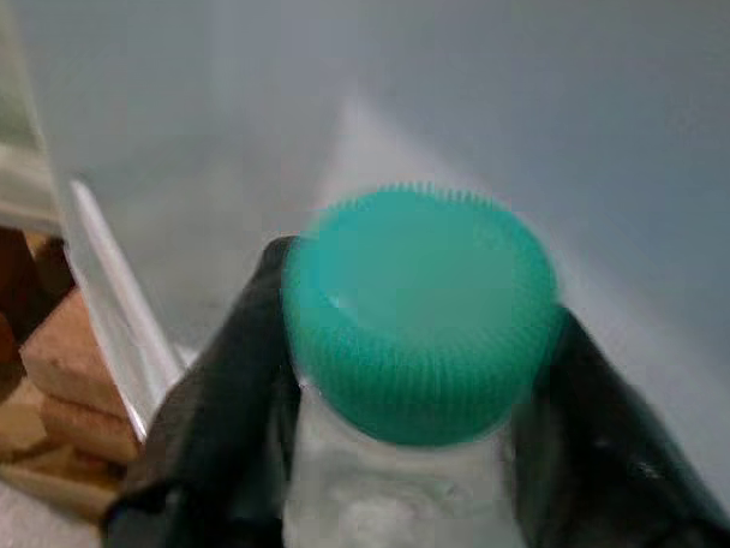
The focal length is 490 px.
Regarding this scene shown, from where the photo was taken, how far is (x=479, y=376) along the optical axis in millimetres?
61

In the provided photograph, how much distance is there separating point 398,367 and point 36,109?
0.222m

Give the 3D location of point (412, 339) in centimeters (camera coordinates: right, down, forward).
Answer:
(0.6, 0.8, 6.0)

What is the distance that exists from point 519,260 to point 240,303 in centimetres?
3.8

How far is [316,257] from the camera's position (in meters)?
0.066

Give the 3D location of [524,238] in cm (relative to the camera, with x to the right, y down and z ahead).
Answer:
(2.3, -0.5, 6.9)

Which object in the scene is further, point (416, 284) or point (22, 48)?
point (22, 48)

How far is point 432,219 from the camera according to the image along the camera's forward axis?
0.065 m

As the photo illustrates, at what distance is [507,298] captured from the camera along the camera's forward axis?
64 mm

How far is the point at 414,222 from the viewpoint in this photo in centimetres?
6.5

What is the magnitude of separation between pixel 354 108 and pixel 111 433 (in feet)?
1.331

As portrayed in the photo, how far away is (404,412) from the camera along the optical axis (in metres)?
0.062

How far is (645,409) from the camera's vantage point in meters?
0.064

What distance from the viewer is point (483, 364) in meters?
0.061

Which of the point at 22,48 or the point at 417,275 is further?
the point at 22,48

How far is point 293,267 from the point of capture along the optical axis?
0.219 feet

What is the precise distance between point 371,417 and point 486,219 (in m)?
0.031

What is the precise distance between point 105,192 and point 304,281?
0.211 metres

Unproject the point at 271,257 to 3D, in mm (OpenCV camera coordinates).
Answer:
(-13, -2, 69)

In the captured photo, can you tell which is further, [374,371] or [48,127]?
[48,127]
